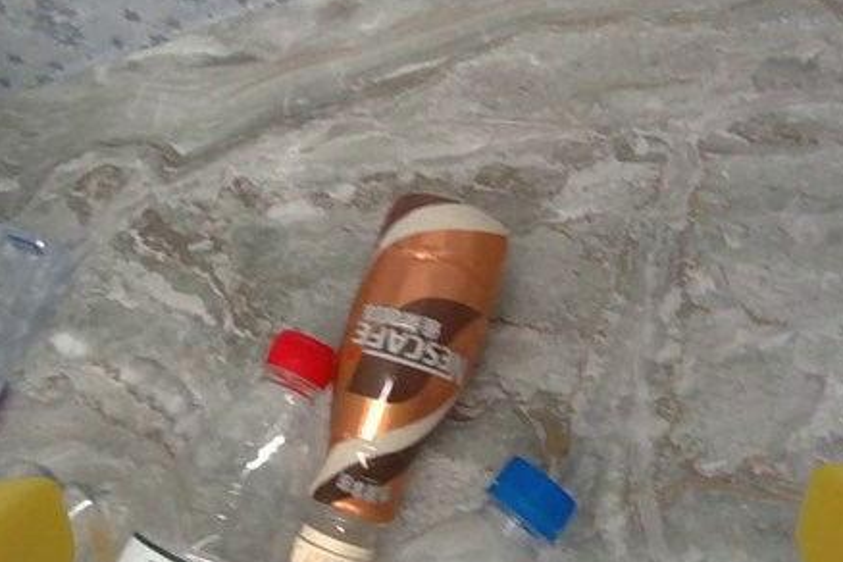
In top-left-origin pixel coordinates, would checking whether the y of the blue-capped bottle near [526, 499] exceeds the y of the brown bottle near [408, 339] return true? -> yes
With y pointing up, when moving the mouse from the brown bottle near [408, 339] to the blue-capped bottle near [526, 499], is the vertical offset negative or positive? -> negative
